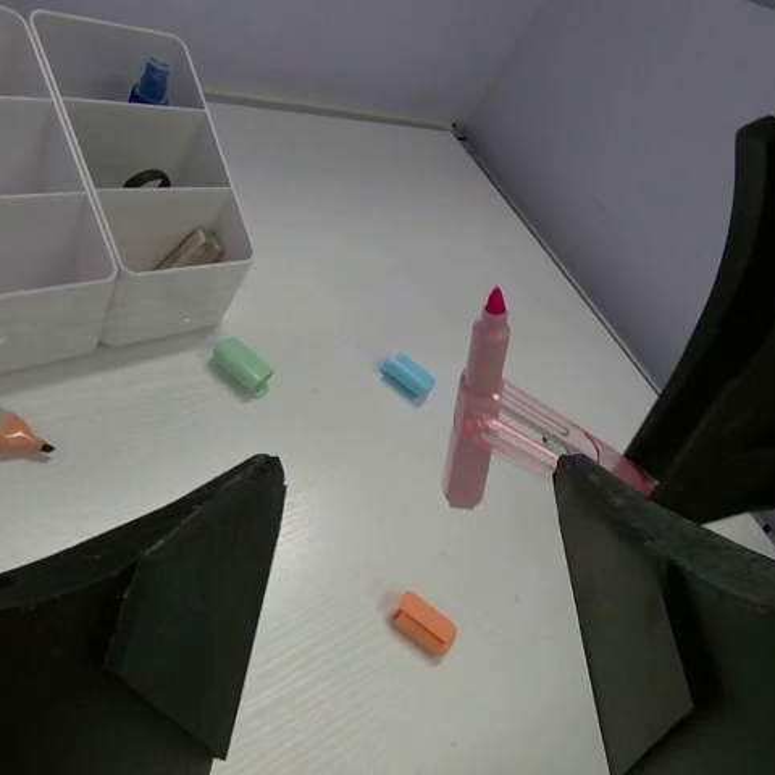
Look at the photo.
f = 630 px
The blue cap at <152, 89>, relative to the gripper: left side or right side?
Left
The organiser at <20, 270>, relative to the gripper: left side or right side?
Left
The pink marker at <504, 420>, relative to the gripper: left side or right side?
Right
